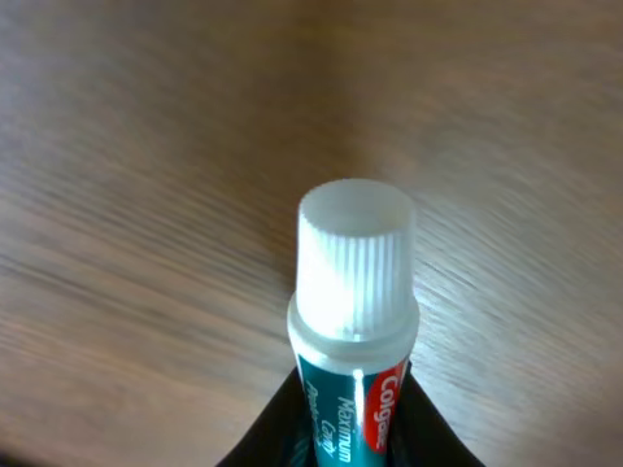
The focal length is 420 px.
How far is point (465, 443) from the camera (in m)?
0.145
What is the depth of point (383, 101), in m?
0.077
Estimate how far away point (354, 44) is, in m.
0.071
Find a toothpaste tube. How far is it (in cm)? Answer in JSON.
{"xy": [354, 310], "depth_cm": 5.8}
